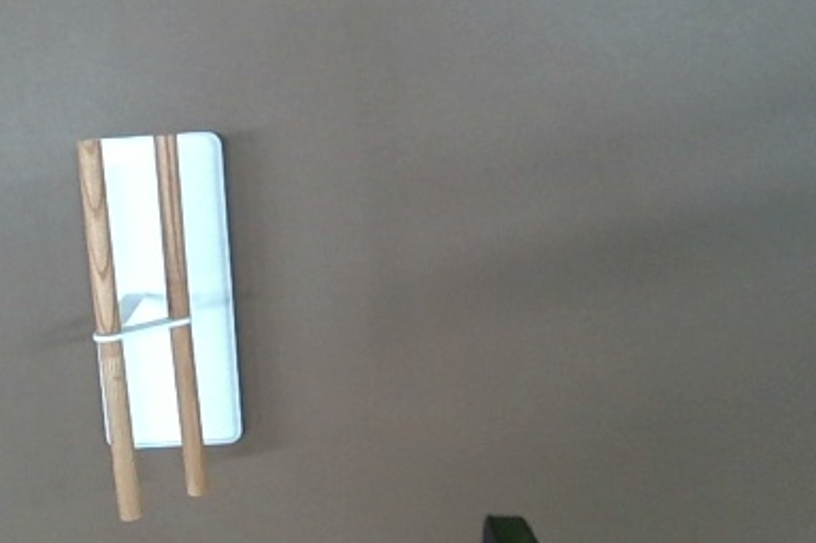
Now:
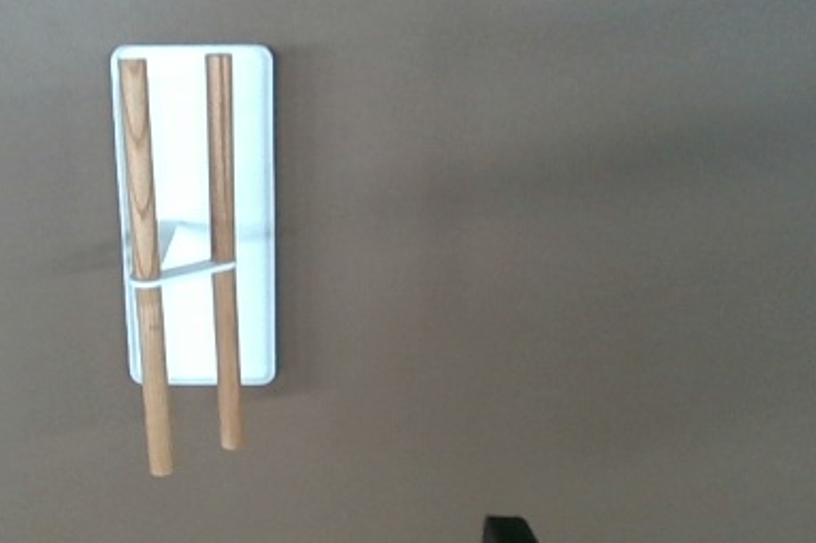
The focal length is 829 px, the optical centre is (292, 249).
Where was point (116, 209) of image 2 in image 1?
[88, 285]
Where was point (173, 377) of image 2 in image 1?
[141, 435]
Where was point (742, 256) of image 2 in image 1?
[663, 295]
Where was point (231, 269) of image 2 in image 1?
[186, 324]
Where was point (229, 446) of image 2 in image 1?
[194, 492]
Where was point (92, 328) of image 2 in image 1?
[70, 398]
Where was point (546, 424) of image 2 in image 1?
[501, 468]
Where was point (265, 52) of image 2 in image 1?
[213, 137]
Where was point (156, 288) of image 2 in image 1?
[117, 342]
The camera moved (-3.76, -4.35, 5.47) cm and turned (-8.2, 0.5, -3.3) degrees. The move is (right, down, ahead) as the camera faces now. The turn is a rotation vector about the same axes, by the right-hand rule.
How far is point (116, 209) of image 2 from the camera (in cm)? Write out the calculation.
Match in image 1: (88, 285)
Lens distortion: small
With the camera's turn undone = (88, 285) rotated by (8.2, -0.5, 3.3) degrees = (81, 154)
Parallax in y = 154 - 209 = -55 px
Pixels from centre = 154 - 249 = -95 px
Depth = (focal length × move down - pixels from centre × move ahead) / parallax = (829 × (-4.35) - (-95) × 5.47) / (-55) = (-3606.15 - (-519.65)) / (-55) = -3086.5 / (-55) = 56.1 cm
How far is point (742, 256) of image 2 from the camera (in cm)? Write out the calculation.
Match in image 1: (663, 295)
Lens distortion: small
With the camera's turn undone = (663, 295) rotated by (8.2, -0.5, 3.3) degrees = (655, 197)
Parallax in x = 655 - 742 = -87 px
Pixels from centre = 655 - 292 = 363 px
Depth = (focal length × move right - pixels from centre × move ahead) / parallax = (829 × (-3.76) - 363 × 5.47) / (-87) = (-3117.04 - 1985.61) / (-87) = -5102.65 / (-87) = 58.7 cm
